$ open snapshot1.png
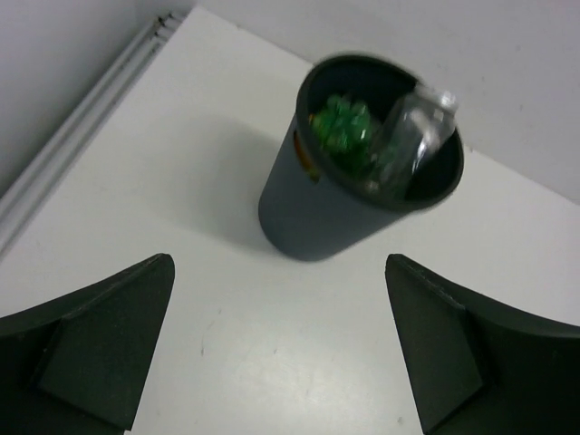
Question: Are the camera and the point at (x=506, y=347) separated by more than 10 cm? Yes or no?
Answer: No

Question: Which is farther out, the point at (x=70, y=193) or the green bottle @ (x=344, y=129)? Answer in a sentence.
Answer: From the camera's viewpoint, the farther of the point at (x=70, y=193) and the green bottle @ (x=344, y=129) is the point at (x=70, y=193).

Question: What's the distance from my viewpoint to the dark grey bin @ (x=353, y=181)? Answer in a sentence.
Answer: The camera is separated from the dark grey bin @ (x=353, y=181) by 31.9 cm.

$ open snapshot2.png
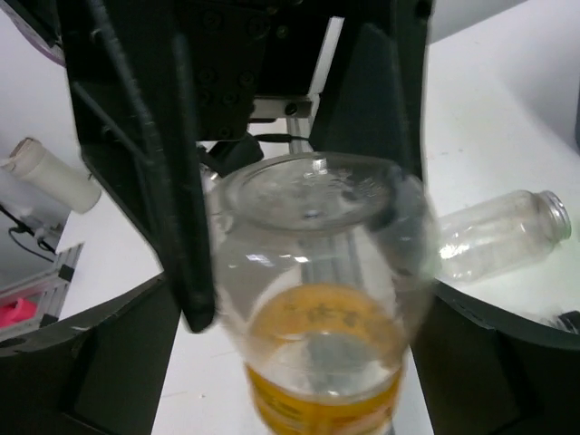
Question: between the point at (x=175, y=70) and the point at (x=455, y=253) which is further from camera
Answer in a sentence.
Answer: When the point at (x=175, y=70) and the point at (x=455, y=253) are compared by camera distance, the farther is the point at (x=455, y=253).

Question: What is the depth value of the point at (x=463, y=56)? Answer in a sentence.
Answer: From the lens, the point at (x=463, y=56) is about 58.1 cm away.

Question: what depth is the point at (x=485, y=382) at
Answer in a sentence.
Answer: In camera coordinates, the point at (x=485, y=382) has a depth of 8.1 cm.

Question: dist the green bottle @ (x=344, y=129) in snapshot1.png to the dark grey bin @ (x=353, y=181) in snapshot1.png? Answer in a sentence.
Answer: The estimated distance from the dark grey bin @ (x=353, y=181) in snapshot1.png to the green bottle @ (x=344, y=129) in snapshot1.png is 5.1 cm.

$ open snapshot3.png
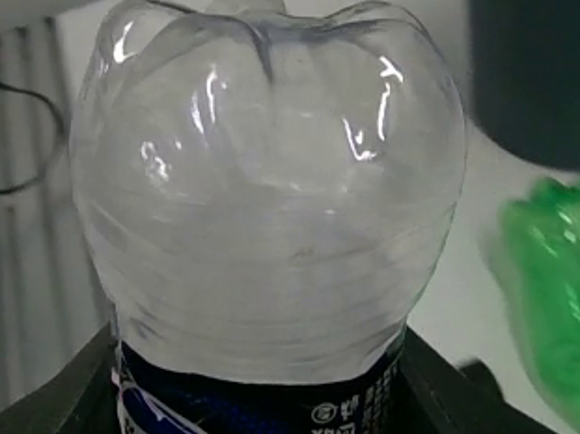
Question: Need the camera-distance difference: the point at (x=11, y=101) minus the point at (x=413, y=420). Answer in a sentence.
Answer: Seen from the camera, the point at (x=11, y=101) lies further off than the point at (x=413, y=420) by about 54.9 cm.

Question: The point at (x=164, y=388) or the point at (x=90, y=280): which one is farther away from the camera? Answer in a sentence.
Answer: Of the point at (x=164, y=388) and the point at (x=90, y=280), the one with the larger depth is the point at (x=90, y=280).

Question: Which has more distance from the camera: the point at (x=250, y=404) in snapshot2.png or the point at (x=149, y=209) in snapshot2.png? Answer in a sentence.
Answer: As for the point at (x=149, y=209) in snapshot2.png and the point at (x=250, y=404) in snapshot2.png, the farther away is the point at (x=250, y=404) in snapshot2.png.

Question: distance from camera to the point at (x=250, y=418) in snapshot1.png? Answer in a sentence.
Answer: From the lens, the point at (x=250, y=418) in snapshot1.png is about 43.2 cm away.

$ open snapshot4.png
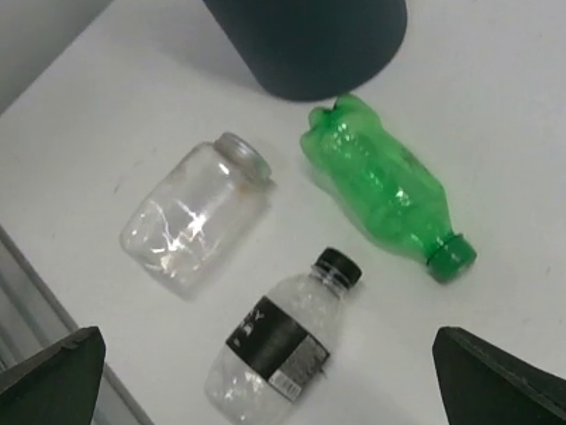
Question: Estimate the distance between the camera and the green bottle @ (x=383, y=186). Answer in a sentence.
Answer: The camera's distance to the green bottle @ (x=383, y=186) comes out to 39.4 cm.

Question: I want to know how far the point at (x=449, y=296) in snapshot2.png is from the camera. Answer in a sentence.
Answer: The camera sees the point at (x=449, y=296) in snapshot2.png at a depth of 10.7 cm.

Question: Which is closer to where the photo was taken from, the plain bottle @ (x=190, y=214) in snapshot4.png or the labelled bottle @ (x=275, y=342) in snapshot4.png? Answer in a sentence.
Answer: Out of the plain bottle @ (x=190, y=214) in snapshot4.png and the labelled bottle @ (x=275, y=342) in snapshot4.png, closest to the camera is the labelled bottle.

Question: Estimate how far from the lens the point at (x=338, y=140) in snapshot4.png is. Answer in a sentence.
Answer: The estimated depth of the point at (x=338, y=140) in snapshot4.png from the camera is 41.7 cm.

